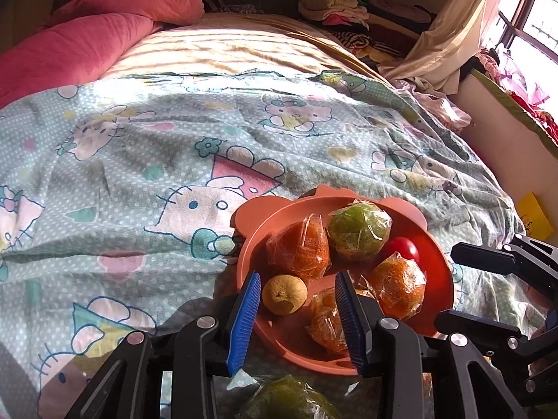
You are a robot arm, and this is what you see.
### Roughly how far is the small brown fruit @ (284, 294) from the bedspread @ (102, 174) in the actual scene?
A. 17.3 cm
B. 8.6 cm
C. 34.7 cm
A

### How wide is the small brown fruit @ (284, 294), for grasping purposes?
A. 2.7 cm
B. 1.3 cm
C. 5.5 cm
A

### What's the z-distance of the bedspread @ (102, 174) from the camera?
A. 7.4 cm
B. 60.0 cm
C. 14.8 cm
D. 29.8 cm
C

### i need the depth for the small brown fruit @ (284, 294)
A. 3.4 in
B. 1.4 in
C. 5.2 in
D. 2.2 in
C

